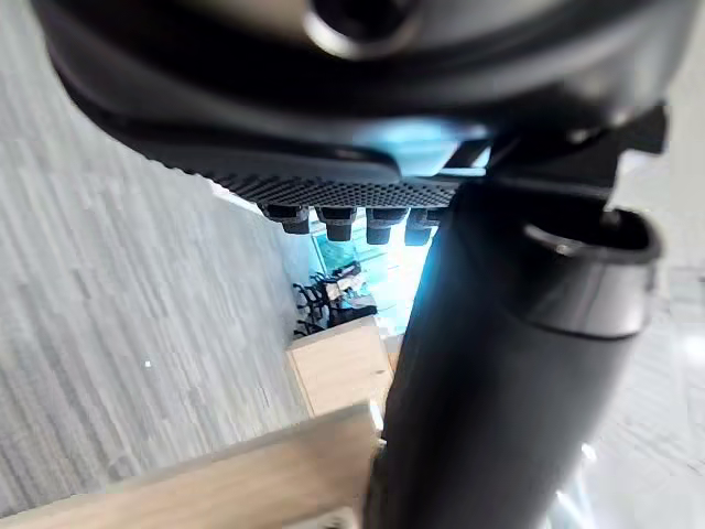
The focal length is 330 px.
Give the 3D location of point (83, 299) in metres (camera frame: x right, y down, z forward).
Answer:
(-0.877, 0.054, 1.011)

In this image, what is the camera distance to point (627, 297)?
0.04 m

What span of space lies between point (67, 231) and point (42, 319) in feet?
1.03

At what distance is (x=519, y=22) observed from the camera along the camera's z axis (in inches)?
1.41

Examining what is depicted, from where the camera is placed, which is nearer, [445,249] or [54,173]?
[445,249]

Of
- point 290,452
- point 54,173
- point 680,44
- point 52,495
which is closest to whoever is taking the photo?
point 680,44

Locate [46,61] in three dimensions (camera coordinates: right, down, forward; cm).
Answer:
(-112.1, -77.1, 111.0)

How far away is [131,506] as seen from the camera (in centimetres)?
12.0

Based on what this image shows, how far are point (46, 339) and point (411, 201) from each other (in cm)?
117.2

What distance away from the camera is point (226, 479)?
116 mm

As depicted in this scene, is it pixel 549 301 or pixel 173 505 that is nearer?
pixel 549 301

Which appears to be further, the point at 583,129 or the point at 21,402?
the point at 21,402

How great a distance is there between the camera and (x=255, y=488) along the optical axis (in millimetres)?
112

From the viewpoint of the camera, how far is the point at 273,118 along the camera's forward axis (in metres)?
0.05

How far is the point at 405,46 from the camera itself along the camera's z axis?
39 millimetres

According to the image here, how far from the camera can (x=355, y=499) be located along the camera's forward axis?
0.334 ft

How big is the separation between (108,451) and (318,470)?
3.855 ft

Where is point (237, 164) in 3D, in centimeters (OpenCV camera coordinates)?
(-2.2, -2.0, 5.6)

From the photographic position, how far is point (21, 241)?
0.86 m

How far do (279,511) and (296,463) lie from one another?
0.01m

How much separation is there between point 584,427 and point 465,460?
0.058ft

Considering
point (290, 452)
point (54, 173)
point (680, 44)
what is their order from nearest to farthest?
point (680, 44) → point (290, 452) → point (54, 173)

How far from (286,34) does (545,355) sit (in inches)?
2.02
